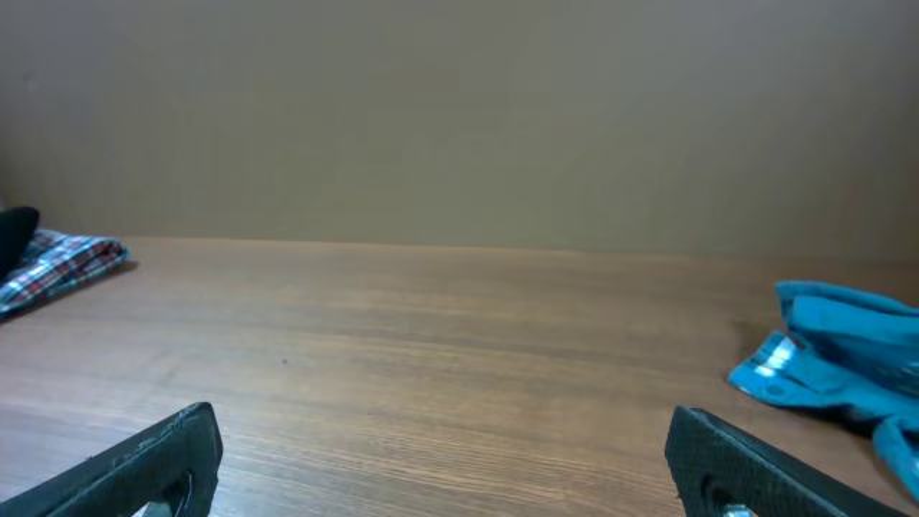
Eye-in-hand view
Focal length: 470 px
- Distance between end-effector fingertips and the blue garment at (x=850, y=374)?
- About 0.392 metres.
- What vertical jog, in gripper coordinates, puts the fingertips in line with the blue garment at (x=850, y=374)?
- 0.152 metres down.
